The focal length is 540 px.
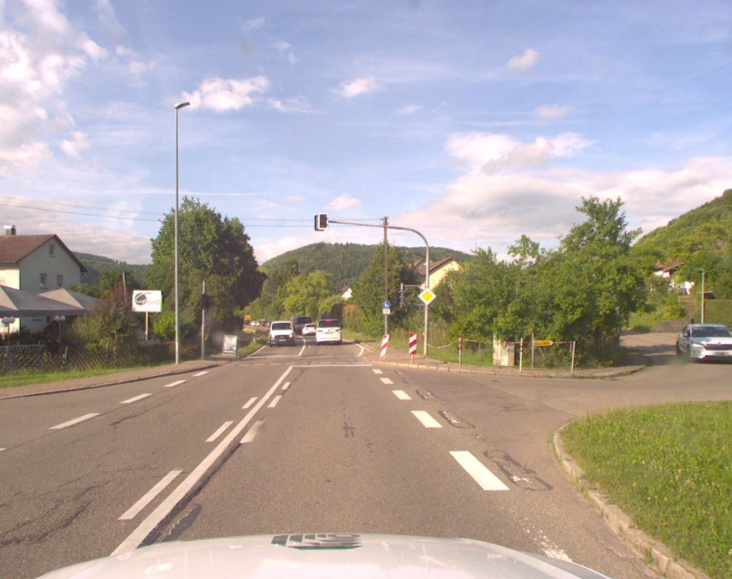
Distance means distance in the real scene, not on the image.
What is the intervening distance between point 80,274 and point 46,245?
504cm

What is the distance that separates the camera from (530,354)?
21.0 m

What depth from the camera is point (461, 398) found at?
1133 cm

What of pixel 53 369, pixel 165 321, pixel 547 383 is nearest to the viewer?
pixel 547 383

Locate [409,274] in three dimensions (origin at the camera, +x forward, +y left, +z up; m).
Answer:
(48.59, -3.62, 1.23)

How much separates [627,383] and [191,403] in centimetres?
1245

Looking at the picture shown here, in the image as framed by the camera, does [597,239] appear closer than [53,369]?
No

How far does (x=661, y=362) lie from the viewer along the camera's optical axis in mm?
24425

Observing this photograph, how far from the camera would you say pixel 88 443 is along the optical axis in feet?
23.1

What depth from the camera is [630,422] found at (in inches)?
309

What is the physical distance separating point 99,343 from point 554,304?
20.2 metres

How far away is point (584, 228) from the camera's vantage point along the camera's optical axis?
2234 centimetres

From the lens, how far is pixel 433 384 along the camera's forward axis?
13952mm

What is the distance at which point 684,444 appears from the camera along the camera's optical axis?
6394 mm

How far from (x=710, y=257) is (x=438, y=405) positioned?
2092 inches

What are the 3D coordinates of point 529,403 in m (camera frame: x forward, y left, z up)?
(11.18, -3.22, -2.28)

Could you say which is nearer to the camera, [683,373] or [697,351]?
[683,373]

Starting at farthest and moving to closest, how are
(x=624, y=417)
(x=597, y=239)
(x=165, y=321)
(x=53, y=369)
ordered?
1. (x=165, y=321)
2. (x=597, y=239)
3. (x=53, y=369)
4. (x=624, y=417)

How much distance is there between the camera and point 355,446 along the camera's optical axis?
6.60 metres

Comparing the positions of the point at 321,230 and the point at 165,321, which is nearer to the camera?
the point at 321,230

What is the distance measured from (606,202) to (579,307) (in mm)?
4485

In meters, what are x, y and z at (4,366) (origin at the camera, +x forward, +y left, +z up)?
(16.96, 12.26, -2.55)

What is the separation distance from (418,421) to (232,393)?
5.46m
